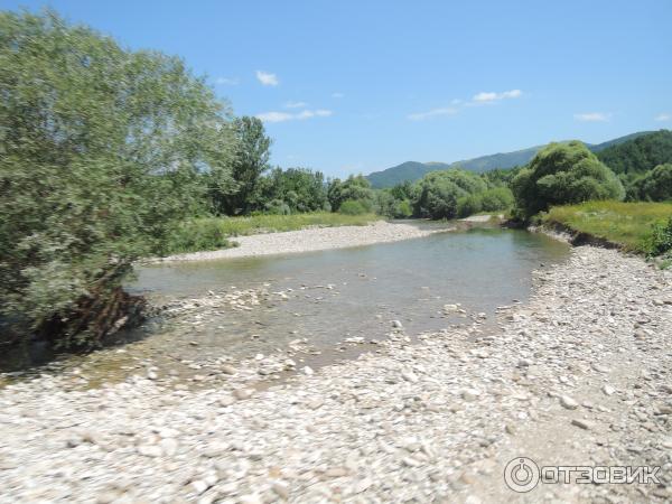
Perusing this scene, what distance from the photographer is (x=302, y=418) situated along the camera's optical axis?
796 cm

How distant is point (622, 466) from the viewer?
6.07 m

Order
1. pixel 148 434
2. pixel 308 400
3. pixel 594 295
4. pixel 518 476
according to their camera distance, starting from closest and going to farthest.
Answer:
pixel 518 476 → pixel 148 434 → pixel 308 400 → pixel 594 295

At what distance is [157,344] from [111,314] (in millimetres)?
1834

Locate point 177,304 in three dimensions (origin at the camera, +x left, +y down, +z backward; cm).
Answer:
(626, 206, -1803)

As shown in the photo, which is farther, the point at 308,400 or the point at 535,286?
the point at 535,286

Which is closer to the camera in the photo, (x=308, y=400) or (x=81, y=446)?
(x=81, y=446)

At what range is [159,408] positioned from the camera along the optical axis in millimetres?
8578

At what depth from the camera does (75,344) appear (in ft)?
40.9

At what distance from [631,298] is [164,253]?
15027 millimetres

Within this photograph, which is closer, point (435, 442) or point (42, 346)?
point (435, 442)

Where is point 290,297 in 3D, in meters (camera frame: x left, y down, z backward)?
(1.93, 1.93, -19.39)

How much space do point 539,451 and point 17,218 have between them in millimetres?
11319

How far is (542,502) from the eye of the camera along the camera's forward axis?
5.48 meters

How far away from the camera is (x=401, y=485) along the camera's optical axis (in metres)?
5.91

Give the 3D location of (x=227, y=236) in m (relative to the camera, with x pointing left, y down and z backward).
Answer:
(11.42, -1.60, -48.22)

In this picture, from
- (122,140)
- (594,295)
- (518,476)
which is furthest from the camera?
(594,295)

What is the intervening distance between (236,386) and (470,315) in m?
8.69

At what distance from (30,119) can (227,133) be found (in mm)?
5356

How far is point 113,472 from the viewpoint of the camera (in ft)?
20.2

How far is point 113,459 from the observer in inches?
254

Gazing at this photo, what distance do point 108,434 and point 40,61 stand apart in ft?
29.7

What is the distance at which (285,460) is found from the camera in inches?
256
